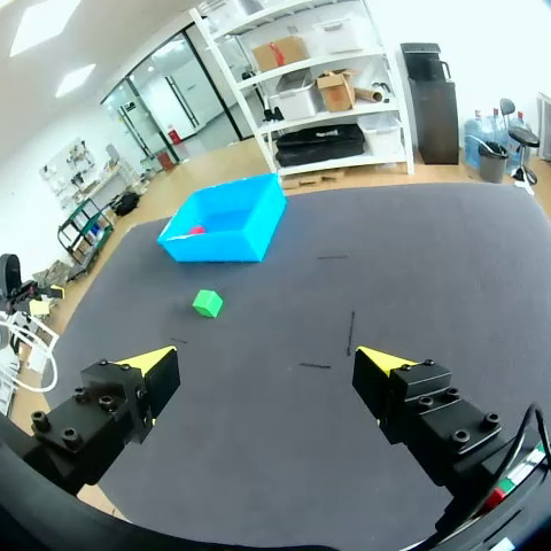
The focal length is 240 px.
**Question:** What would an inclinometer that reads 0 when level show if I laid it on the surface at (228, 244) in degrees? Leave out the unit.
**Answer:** 87

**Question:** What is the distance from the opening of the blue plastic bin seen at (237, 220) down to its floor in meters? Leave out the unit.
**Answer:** 0.07

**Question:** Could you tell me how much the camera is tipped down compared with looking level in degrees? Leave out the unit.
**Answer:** 46

